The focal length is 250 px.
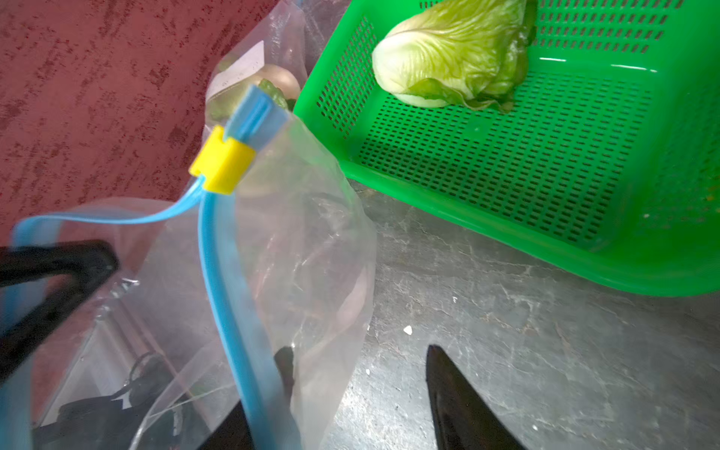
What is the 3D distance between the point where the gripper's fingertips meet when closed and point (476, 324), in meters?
0.208

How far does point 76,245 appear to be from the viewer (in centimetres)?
11.0

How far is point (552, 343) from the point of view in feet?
0.752

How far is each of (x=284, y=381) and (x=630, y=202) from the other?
318 mm

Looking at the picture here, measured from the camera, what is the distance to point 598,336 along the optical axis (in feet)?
0.718

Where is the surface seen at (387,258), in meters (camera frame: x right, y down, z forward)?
(0.040, 0.043, 0.312)

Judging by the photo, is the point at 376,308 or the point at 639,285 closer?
the point at 639,285

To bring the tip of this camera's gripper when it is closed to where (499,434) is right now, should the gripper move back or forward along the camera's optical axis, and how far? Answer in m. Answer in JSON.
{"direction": "back", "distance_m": 0.036}

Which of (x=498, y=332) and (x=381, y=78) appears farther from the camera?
(x=381, y=78)

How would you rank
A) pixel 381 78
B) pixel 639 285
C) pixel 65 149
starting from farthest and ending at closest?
pixel 65 149
pixel 381 78
pixel 639 285

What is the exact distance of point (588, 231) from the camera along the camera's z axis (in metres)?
0.239

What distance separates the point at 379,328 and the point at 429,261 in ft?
0.303

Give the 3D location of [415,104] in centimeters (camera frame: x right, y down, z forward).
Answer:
(8.1, -14.6, 34.1)

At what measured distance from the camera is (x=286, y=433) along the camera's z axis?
6.8 cm

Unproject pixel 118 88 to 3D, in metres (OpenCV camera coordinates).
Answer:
(-0.404, -0.209, 0.430)

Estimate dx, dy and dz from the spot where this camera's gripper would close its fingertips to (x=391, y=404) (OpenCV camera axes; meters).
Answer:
(0.038, 0.131, 0.171)

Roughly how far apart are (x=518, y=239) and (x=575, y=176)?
0.143m

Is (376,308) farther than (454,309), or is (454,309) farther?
(376,308)

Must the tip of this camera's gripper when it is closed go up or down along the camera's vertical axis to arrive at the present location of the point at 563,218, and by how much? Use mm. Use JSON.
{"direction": "up", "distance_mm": 52}

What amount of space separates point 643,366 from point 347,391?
0.265 metres

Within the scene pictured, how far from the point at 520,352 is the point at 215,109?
0.471 meters

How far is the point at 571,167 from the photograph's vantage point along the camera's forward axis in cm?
25.9

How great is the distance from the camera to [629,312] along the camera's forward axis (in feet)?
0.706

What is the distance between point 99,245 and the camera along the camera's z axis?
0.115 m

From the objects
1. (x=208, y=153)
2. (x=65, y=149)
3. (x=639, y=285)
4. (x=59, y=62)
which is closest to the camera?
(x=208, y=153)

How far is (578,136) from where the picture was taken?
0.860 ft

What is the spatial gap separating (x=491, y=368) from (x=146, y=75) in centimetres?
66.4
